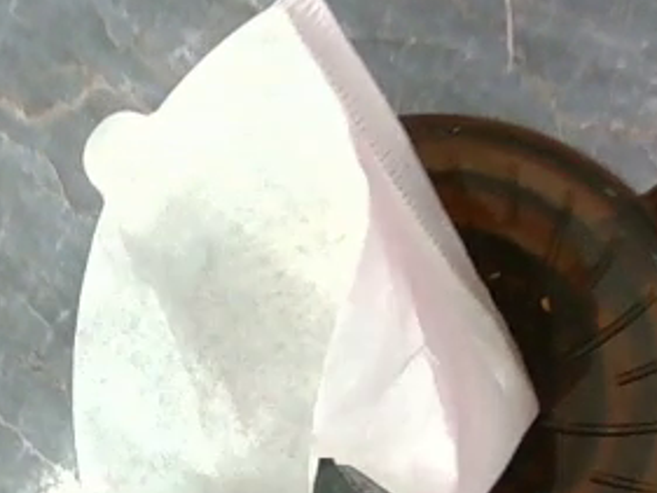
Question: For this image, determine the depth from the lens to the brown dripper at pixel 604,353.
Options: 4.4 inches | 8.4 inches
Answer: 8.4 inches

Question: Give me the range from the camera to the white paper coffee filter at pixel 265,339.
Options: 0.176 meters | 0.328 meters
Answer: 0.176 meters

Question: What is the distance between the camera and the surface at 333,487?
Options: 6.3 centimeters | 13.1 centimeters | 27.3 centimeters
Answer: 13.1 centimeters

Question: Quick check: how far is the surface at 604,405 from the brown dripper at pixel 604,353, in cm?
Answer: 1.0 centimeters

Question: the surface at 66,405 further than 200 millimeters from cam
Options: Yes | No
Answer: Yes

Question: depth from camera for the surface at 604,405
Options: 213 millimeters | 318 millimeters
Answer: 213 millimeters

